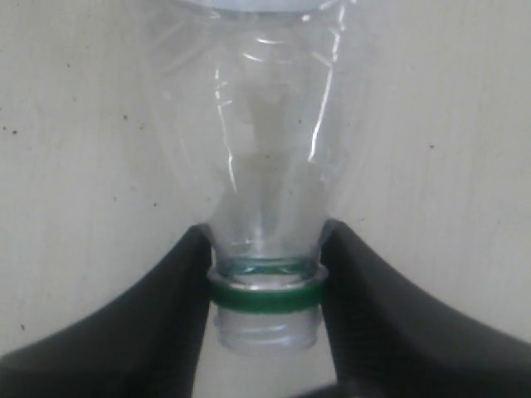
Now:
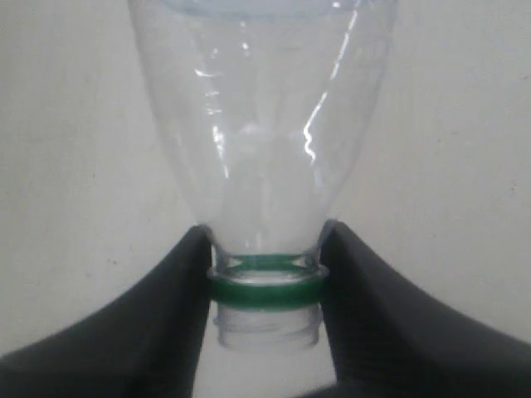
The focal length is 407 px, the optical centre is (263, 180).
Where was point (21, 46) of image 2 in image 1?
out of view
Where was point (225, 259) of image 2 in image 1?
moved
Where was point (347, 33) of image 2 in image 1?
out of view
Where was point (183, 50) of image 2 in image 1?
out of view
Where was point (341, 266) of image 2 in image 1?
on the gripper
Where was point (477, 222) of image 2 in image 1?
out of view
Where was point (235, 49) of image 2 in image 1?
out of view
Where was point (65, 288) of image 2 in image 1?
out of view
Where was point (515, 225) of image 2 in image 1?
out of view
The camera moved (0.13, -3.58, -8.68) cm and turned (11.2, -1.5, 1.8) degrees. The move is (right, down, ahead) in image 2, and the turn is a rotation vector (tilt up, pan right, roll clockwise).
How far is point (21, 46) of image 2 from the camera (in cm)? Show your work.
Match in image 1: out of view, so can't triangulate
Depth by eye ≈ 27.4 cm
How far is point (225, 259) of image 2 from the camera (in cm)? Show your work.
Match in image 1: it moved, so can't triangulate
Depth by eye ≈ 11.5 cm
